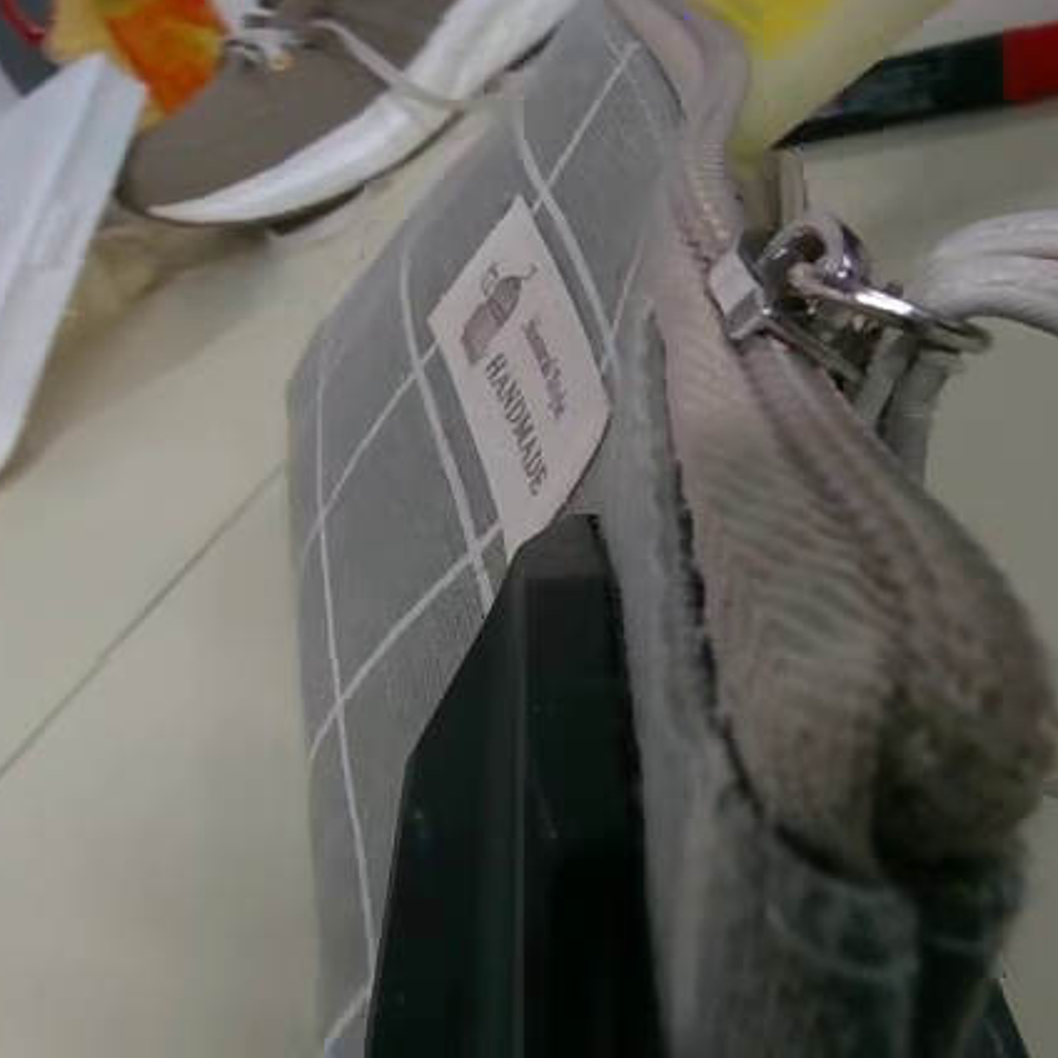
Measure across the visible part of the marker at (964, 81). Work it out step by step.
True span ≈ 1.8 cm
Edges: (956, 44), (971, 112)
Apparent span = sqrt((971 - 956)^2 + (112 - 44)^2) = 70 px
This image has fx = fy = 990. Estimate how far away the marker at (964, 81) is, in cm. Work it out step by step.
Distance = focal length * true span / apparent span = 990 * 1.8 / 70 = 25.5 cm
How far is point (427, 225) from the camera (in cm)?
16.6
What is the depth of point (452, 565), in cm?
12.9
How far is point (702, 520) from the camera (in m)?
0.064
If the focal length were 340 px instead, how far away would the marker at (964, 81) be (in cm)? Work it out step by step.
Distance = focal length * true span / apparent span = 340 * 1.8 / 70 = 8.7 cm
